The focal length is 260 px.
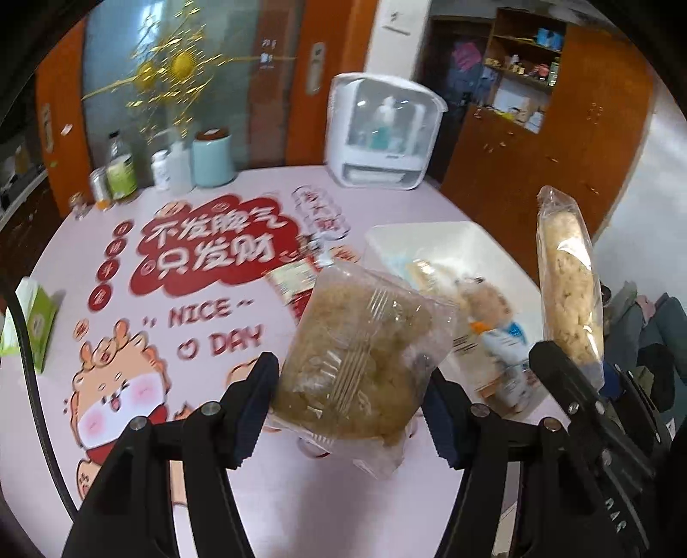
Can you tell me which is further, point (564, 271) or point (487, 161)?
point (487, 161)

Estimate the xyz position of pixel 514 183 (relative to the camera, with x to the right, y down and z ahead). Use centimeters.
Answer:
(126.5, -78.8, 152.0)

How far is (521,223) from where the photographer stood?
1.551m

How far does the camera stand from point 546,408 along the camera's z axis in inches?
11.82

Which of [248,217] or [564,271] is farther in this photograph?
[248,217]

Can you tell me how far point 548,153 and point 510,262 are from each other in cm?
160.2

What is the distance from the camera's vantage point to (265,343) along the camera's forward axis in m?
0.318

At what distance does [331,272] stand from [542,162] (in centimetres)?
197.8

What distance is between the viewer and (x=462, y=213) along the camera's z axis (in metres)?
0.669

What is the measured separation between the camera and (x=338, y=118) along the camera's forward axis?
1.731 ft

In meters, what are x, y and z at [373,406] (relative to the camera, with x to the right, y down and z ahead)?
(0.012, 0.043, 0.091)

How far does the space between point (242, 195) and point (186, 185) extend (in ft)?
0.524

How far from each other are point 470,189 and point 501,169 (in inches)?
14.59

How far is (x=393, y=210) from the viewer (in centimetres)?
60.0

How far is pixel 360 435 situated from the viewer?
8.9 centimetres

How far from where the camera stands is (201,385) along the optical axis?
0.264 m

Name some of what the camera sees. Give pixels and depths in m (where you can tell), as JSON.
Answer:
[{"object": "bench", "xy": [241, 468]}, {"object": "white bin", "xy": [434, 236], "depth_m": 0.436}, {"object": "red-edged packet", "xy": [292, 279], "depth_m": 0.378}]
